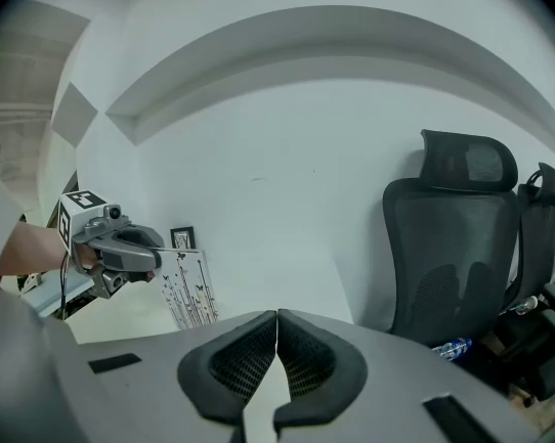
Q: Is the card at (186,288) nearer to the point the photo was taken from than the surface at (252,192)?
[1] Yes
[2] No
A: 1
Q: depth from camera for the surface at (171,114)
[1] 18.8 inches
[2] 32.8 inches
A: 1
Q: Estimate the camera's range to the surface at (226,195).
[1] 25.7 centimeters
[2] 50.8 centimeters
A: 2
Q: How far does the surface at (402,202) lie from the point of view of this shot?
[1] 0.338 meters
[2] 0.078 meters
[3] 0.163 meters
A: 1
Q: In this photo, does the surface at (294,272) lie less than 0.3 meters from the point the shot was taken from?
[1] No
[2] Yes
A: 1
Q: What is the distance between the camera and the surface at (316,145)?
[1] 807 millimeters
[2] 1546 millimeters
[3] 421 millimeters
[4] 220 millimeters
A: 3
